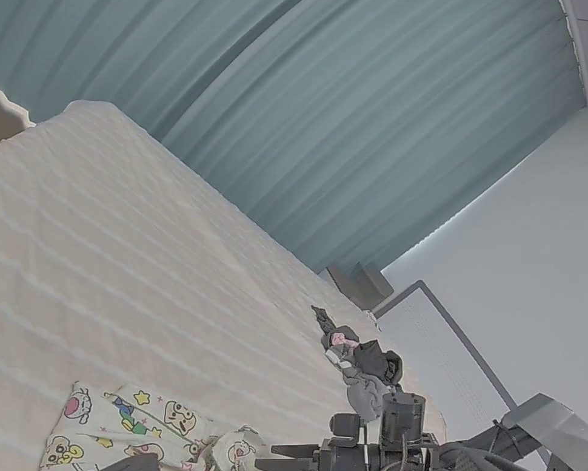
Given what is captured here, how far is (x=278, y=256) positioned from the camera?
1.465 metres

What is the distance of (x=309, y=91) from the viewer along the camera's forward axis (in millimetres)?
1607

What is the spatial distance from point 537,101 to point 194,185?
7.798 ft

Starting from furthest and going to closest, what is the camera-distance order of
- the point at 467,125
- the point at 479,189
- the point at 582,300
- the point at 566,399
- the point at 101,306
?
the point at 479,189, the point at 467,125, the point at 582,300, the point at 566,399, the point at 101,306

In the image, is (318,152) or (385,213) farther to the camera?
(385,213)

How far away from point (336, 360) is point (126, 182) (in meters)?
0.878

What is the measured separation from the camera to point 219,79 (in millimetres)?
1461

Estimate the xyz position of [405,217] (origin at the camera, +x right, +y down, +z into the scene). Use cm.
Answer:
(78.2, -14.2, 215.8)

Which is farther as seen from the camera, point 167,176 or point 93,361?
point 167,176

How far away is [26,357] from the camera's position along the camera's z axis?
296mm

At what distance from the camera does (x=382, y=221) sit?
6.984 feet

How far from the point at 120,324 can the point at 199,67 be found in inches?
53.88

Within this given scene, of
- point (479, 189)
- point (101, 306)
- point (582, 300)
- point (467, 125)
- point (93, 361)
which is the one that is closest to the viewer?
point (93, 361)

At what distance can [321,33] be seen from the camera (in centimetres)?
148.2

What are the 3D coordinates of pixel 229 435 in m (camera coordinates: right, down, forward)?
(-0.097, 0.282, 0.386)

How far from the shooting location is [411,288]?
6.825ft

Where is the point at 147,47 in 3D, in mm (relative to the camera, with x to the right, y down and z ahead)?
(-678, -909, 1339)

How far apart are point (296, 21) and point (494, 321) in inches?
74.87

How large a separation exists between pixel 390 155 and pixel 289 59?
0.808 metres

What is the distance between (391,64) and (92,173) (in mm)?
1567

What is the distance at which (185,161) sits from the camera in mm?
1630

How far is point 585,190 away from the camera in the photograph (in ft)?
5.347

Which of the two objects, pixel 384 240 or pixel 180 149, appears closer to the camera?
pixel 180 149
